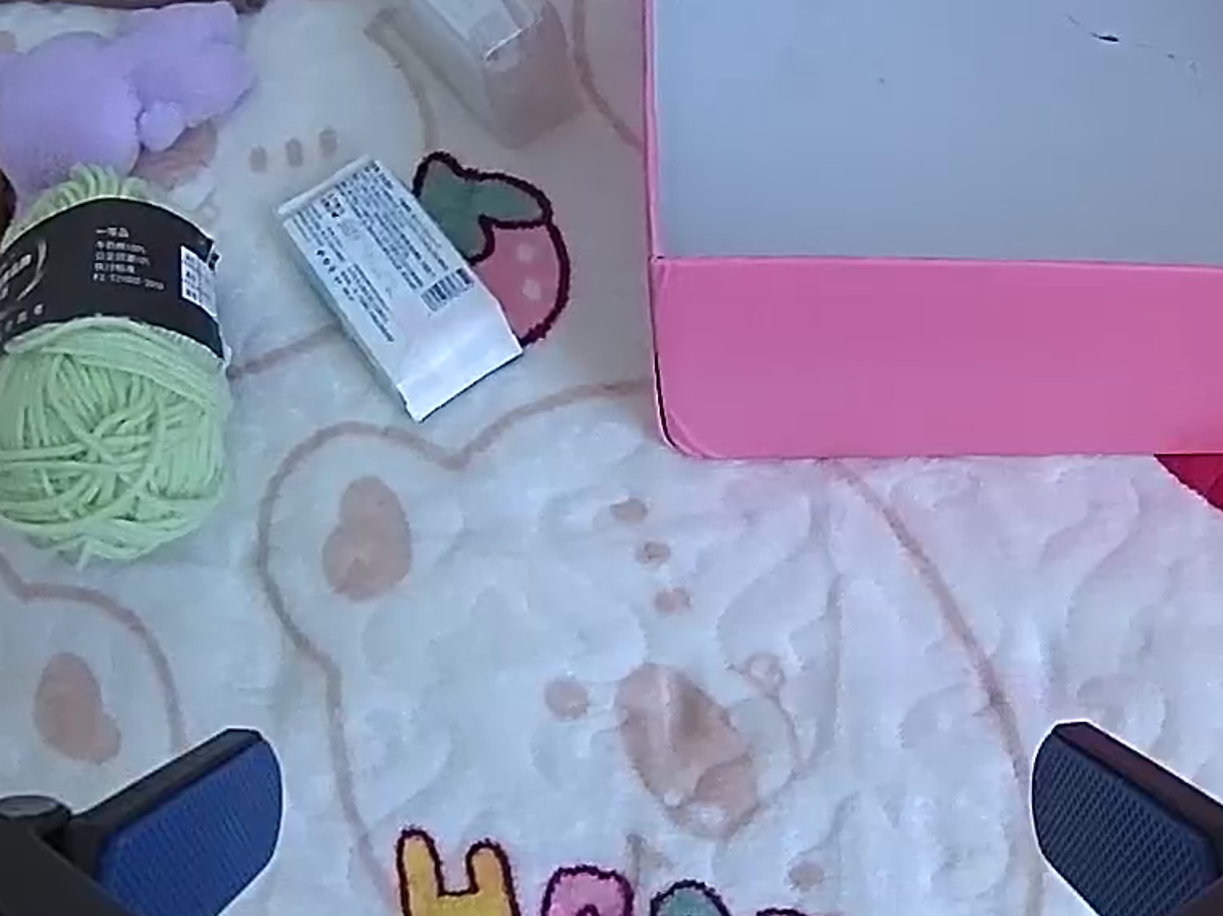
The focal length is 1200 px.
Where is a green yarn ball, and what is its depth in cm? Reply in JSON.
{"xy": [100, 385], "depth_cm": 30.2}
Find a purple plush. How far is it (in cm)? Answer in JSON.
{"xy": [113, 87], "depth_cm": 38.3}
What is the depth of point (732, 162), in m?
0.395
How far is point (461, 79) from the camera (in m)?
0.390
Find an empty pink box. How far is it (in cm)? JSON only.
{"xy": [1130, 355], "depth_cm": 28.5}
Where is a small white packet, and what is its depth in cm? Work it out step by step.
Pixel: (397, 287)
Edge pixels: (342, 323), (451, 244)
Span in pixels = √((451 - 342)² + (323 - 244)²) = 135 px
Actual span ≈ 4.2 cm
Distance = focal length × actual span / span in pixels = 1200 × 4.2 / 135 = 37.3 cm
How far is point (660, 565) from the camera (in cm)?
34.2
